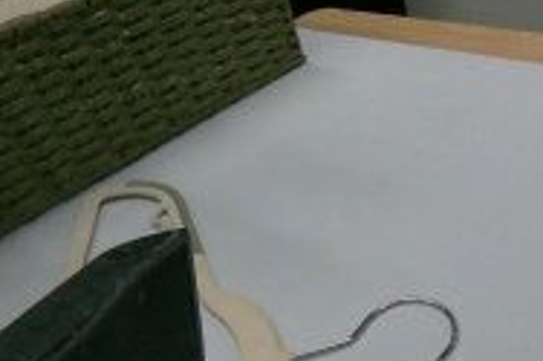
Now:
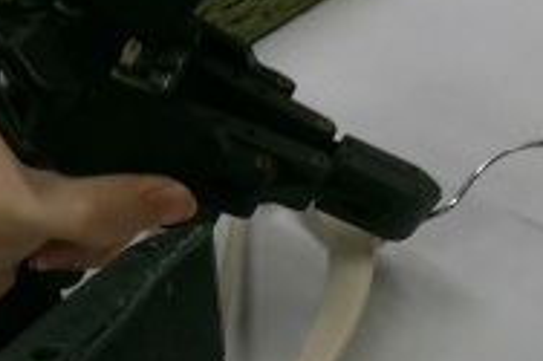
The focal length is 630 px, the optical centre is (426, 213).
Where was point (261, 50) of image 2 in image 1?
[165, 152]
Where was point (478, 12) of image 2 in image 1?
[361, 123]
